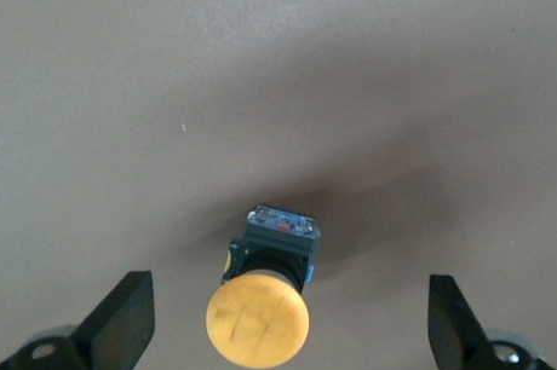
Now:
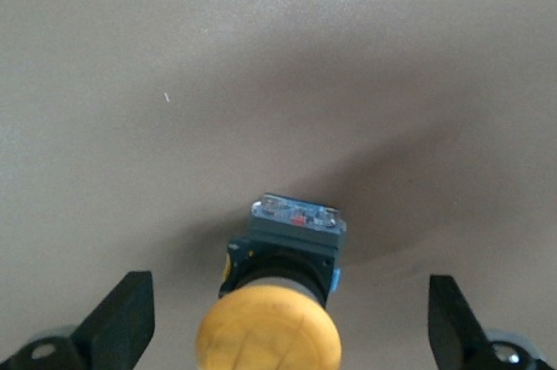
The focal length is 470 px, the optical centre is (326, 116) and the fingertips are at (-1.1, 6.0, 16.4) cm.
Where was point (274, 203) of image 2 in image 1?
[265, 213]
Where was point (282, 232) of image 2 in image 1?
[271, 236]
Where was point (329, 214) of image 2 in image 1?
[308, 223]
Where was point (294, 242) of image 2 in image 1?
[280, 244]
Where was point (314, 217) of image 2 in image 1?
[295, 224]
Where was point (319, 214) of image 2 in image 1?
[299, 222]
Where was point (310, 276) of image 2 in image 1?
[290, 270]
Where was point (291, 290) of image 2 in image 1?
[276, 279]
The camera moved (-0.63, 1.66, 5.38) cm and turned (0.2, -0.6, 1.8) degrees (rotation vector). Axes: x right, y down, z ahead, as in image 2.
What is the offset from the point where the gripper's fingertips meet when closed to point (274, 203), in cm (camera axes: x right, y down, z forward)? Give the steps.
Match in image 1: (265, 213)
Lens distortion: small
With the camera's turn undone = (265, 213) rotated by (-0.2, 0.6, -1.8) degrees = (273, 216)
Shift in y = 216 - 203 = 13 px
Pixels from centre = 216 - 116 = 100 px
Depth = (focal length * move down - pixels from centre * move ahead) / shift = (470 * 1.66 - 100 * 5.38) / 13 = (780.2 - 538) / 13 = 242.2 / 13 = 18.6 cm
Right of the camera = (x - centre x) * depth / focal length = (274 - 326) * 18.6 / 470 = -2.1 cm
Down from the camera = (y - centre y) * depth / focal length = (203 - 116) * 18.6 / 470 = 3.4 cm
From the fingertips = (right, down, depth) - fingertips = (-2.1, 3.4, 18.6) - (-1.1, 6.0, 16.4) = (-1.0, -2.6, 2.2) cm
Between the fingers? no
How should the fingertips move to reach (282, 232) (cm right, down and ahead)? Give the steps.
Match in image 1: (271, 236)
Lens distortion: small
With the camera's turn undone = (271, 236) rotated by (-0.2, 0.6, -1.8) degrees = (280, 239)
Shift in y = 239 - 232 = 7 px, too small to triangulate
Depth by eye ≈ 16.9 cm
Right of the camera = (x - centre x) * depth / focal length = (282 - 326) * 16.9 / 470 = -1.6 cm
Down from the camera = (y - centre y) * depth / focal length = (232 - 116) * 16.9 / 470 = 4.2 cm
From the fingertips = (right, down, depth) - fingertips = (-1.6, 4.2, 16.9) - (-1.1, 6.0, 16.4) = (-0.5, -1.8, 0.5) cm
Between the fingers? maybe
